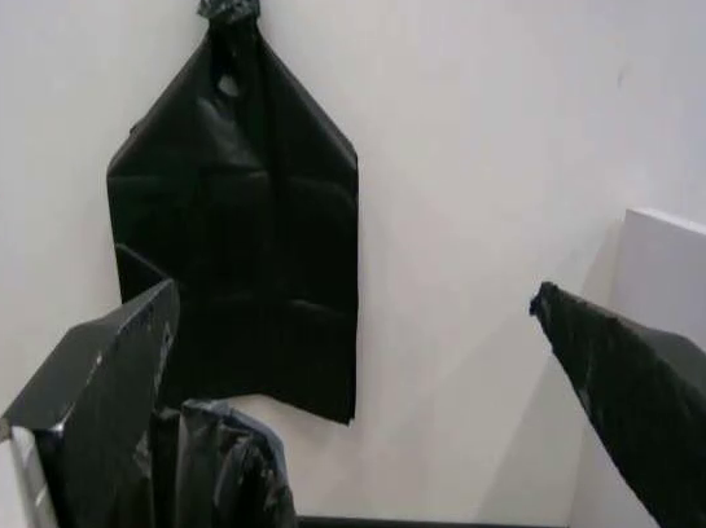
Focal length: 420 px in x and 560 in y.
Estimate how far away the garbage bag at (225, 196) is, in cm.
49.7
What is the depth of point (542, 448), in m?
0.594
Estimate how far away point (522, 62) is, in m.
0.480
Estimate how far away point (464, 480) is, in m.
0.614
